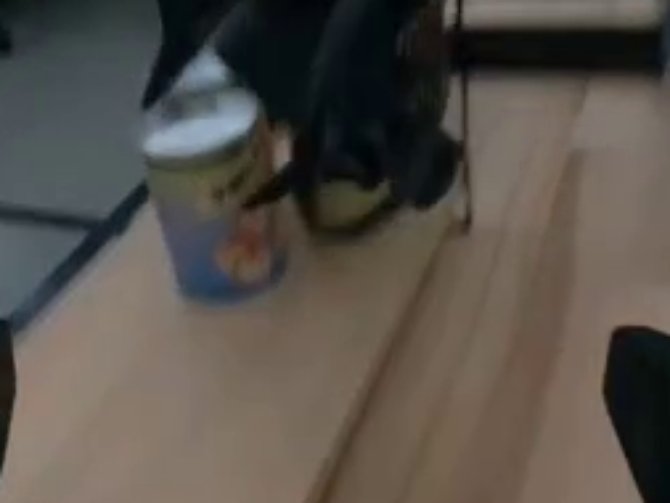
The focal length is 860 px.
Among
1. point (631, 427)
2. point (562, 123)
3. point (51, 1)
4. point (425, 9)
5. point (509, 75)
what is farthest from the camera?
point (51, 1)

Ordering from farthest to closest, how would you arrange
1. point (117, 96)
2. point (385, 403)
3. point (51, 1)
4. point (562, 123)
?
point (51, 1)
point (117, 96)
point (562, 123)
point (385, 403)

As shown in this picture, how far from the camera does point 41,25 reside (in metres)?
3.835

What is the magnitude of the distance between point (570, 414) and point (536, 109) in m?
0.325

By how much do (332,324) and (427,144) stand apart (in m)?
0.123

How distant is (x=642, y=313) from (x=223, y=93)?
26.2cm

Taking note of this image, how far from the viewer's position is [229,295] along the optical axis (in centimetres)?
47.5

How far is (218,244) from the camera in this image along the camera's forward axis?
0.458 meters

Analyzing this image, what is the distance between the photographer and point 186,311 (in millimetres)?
478

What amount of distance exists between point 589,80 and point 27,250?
1.865m

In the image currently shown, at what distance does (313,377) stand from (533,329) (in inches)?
5.66

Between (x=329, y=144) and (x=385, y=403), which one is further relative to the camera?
(x=385, y=403)

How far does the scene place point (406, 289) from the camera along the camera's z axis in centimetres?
47.2

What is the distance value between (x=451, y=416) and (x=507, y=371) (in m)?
0.044

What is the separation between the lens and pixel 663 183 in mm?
594

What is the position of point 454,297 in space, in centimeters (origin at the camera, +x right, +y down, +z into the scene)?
(7.0, 2.7, 52.8)

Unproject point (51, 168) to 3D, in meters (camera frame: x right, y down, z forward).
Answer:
(-0.906, -0.266, 2.656)

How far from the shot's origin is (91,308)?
49.0cm

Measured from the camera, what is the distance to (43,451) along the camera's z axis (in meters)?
0.402

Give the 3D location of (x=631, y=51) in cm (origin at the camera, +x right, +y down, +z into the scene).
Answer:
(24.3, -16.6, 72.9)

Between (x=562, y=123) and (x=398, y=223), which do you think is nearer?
(x=398, y=223)

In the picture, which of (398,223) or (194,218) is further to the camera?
(398,223)

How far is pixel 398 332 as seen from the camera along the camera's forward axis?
463mm
